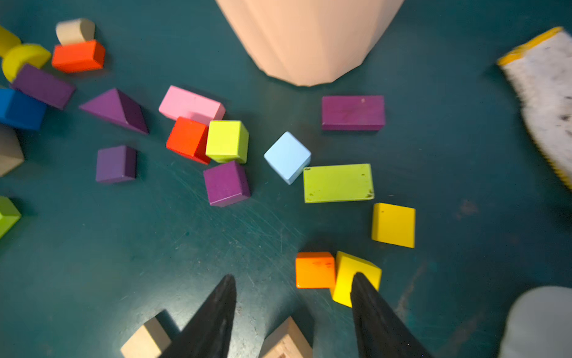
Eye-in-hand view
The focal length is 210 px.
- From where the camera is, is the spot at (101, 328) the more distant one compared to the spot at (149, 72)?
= nope
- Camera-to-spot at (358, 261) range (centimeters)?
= 15.8
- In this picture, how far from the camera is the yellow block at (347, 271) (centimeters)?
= 15.8
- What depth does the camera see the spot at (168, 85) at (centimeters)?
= 23.7
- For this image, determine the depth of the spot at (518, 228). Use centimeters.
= 18.2
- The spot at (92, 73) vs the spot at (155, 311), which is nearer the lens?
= spot at (155, 311)
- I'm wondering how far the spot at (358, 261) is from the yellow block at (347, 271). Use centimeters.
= 1.1
